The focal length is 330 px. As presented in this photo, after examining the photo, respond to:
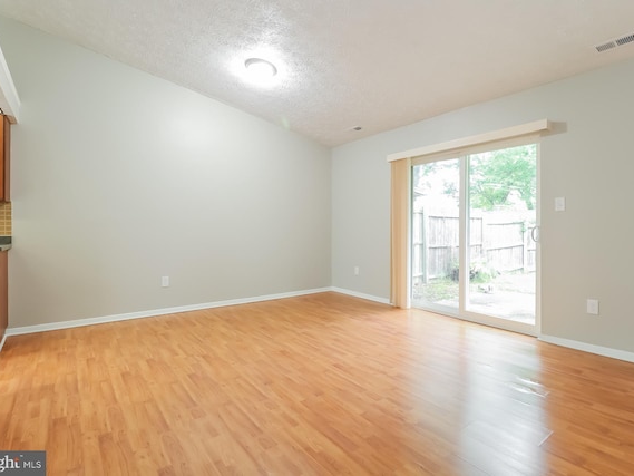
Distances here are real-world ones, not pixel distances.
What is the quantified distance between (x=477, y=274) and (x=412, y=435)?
8.65 feet

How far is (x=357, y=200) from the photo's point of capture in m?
5.32

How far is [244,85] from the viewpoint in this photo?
159 inches

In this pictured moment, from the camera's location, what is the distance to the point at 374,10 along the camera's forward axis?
255 cm

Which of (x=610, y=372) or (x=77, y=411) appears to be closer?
(x=77, y=411)

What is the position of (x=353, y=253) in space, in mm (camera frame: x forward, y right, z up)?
(5395, 618, -260)

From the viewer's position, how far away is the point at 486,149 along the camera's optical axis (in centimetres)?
364

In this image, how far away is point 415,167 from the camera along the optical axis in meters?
4.60

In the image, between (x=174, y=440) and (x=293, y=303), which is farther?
(x=293, y=303)

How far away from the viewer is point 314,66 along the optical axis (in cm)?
342

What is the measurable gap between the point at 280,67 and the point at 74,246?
9.94ft

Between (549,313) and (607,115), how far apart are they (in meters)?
1.84

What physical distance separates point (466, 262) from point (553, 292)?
0.96 metres

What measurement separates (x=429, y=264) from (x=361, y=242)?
1199 millimetres

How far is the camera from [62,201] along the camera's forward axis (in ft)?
12.1

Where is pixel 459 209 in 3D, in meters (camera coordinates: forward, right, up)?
(3.94, 1.75, 0.35)

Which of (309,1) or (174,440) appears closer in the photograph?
(174,440)

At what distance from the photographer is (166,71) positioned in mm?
4040

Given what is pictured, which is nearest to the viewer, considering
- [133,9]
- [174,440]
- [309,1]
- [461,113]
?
[174,440]

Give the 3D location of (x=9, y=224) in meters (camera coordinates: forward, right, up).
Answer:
(3.43, -3.14, 0.14)

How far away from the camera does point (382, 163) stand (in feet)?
16.0

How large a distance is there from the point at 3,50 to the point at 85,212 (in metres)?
1.75

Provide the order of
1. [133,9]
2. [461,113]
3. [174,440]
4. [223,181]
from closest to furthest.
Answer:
[174,440], [133,9], [461,113], [223,181]
